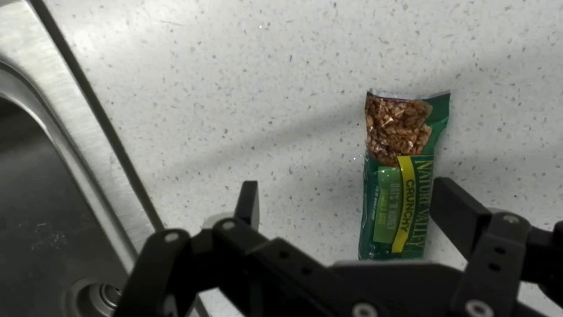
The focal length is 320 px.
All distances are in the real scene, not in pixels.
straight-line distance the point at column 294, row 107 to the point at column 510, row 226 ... 13.7 cm.
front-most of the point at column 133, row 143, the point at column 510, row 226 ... The point at column 510, row 226.
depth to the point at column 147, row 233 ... 24.5 cm.
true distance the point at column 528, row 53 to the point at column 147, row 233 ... 28.4 cm.
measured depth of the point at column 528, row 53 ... 19.4 cm.
